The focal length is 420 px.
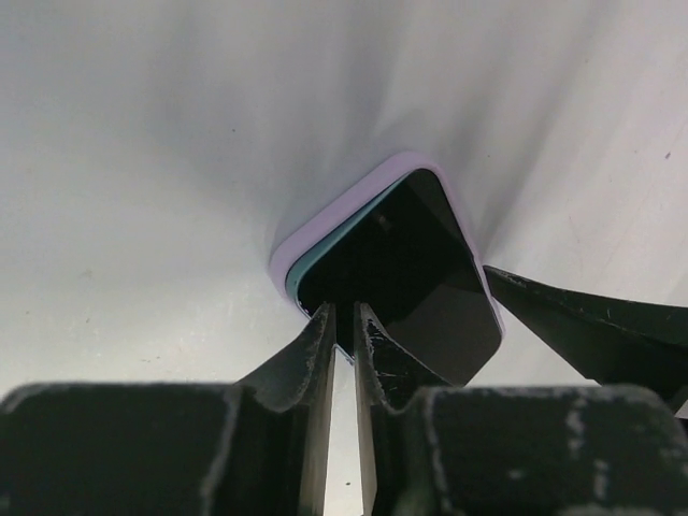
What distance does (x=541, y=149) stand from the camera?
0.189m

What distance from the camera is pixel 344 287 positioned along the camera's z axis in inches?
6.42

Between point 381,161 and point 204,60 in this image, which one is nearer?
point 204,60

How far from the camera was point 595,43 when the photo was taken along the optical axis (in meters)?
0.172

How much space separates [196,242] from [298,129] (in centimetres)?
4.9

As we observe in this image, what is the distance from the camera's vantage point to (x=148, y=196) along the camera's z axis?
0.399 ft

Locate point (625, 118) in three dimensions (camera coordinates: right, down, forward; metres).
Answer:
(0.135, -0.067, 0.204)

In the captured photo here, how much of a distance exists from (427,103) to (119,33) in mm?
97

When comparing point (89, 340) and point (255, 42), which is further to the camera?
point (89, 340)

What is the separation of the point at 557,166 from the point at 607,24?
59 mm

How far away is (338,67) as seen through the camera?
0.422ft

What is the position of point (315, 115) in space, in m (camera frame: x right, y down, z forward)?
(-0.010, -0.044, 0.133)

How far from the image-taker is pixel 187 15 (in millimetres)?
105

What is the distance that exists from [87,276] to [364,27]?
0.112 meters

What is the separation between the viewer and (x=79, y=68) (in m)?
0.100

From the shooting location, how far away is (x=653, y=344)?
0.143 m

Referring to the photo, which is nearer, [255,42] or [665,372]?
[255,42]

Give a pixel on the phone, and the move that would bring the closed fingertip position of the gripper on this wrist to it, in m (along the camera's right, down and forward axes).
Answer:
(409, 269), offset (0.027, -0.013, 0.026)
